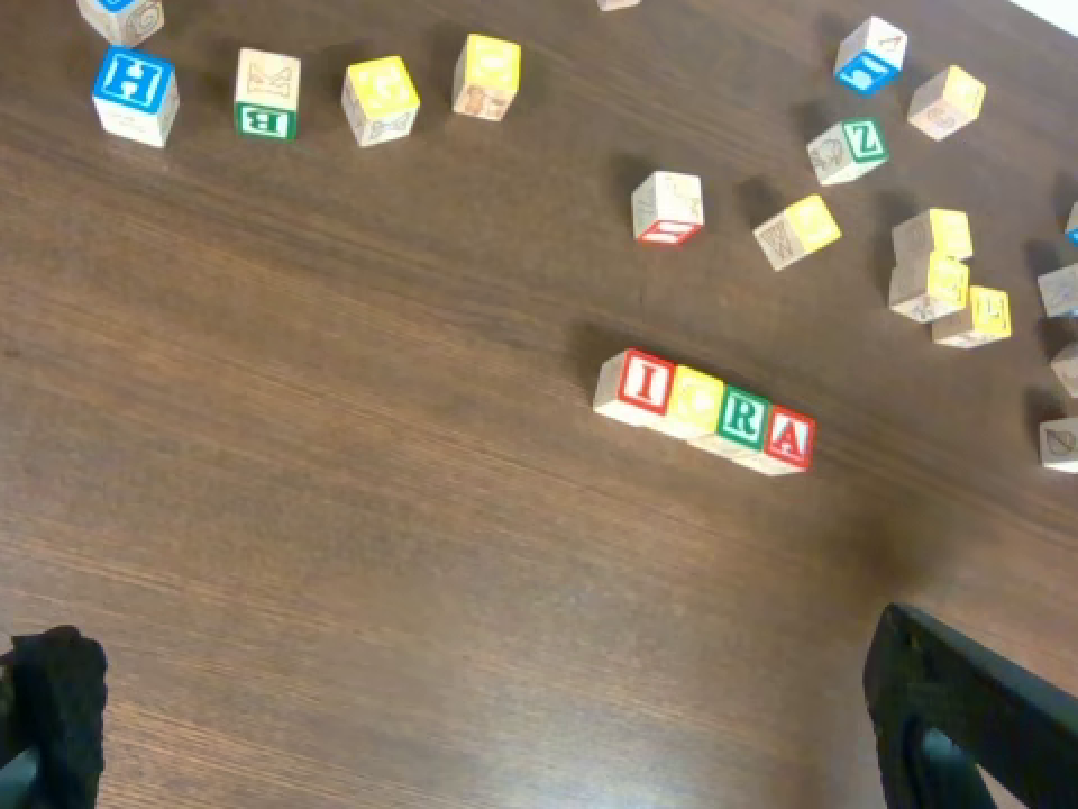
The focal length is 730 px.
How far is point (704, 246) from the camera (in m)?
0.452
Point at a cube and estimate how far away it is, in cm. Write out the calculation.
Location: (874, 48)
Edge pixels: (842, 42), (898, 71)
Size in the image = sqrt((898 - 842)^2 + (71 - 42)^2) = 63 px
Physical size ≈ 4.2 cm
Depth = focal length * physical size / size in the image = 730 * 4.2 / 63 = 48.7 cm
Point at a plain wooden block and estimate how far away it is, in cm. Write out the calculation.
Location: (670, 221)
Edge pixels: (668, 171), (668, 243)
Size in the image = 243 - 171 = 72 px
Physical size ≈ 4.1 cm
Depth = focal length * physical size / size in the image = 730 * 4.1 / 72 = 41.6 cm
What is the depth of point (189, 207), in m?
0.371
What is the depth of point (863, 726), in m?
0.417
